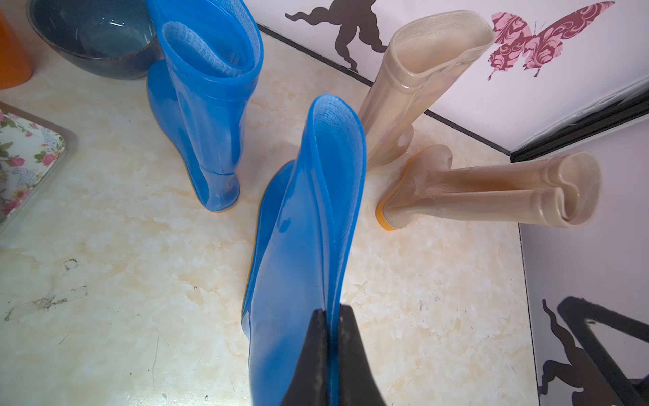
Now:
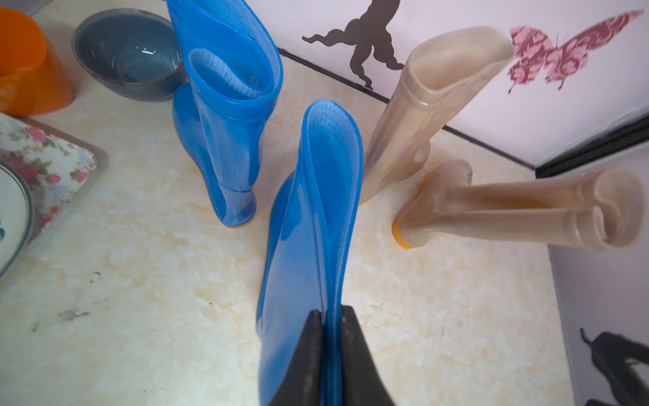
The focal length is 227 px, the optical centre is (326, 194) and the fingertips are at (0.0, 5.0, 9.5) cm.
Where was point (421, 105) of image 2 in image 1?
[402, 88]
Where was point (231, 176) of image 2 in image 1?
[212, 159]
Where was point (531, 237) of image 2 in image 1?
[502, 216]
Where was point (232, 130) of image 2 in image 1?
[212, 110]
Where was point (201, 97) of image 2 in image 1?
[178, 74]
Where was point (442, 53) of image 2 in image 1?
[425, 37]
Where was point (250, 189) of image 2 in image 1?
[233, 172]
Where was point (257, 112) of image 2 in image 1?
[237, 91]
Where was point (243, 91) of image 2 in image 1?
[222, 69]
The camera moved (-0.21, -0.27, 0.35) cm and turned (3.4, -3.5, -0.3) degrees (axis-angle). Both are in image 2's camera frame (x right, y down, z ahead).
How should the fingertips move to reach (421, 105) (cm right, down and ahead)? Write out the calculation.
In image 1: (402, 88)
Lens distortion: small
Without the rotation = (402, 88) rotated by (-3.4, 3.5, 0.3) degrees = (416, 102)
Disparity in x = 416 - 421 = -5 px, too small to triangulate
Estimated depth ≈ 18.8 cm
Right of the camera ≈ 7.8 cm
Down from the camera ≈ -6.9 cm
From the fingertips = (right, down, depth) - fingertips = (7.8, -6.9, 18.8) - (0.0, 5.0, 9.5) = (7.8, -11.9, 9.3) cm
If I closed now, would that point be between the fingertips? no
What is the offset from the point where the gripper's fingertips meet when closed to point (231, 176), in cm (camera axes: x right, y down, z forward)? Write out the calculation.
In image 1: (212, 159)
Lens distortion: small
Without the rotation = (212, 159) rotated by (-3.4, 3.5, 0.3) degrees = (230, 173)
Disparity in y = 173 - 176 = -3 px, too small to triangulate
Estimated depth ≈ 19.9 cm
Right of the camera = (x - centre x) * depth / focal length = (231 - 326) * 19.9 / 227 = -8.3 cm
Down from the camera = (y - centre y) * depth / focal length = (176 - 194) * 19.9 / 227 = -1.6 cm
From the fingertips = (right, down, depth) - fingertips = (-8.3, -1.6, 19.9) - (0.0, 5.0, 9.5) = (-8.3, -6.6, 10.4) cm
If I closed now, would that point be between the fingertips? no
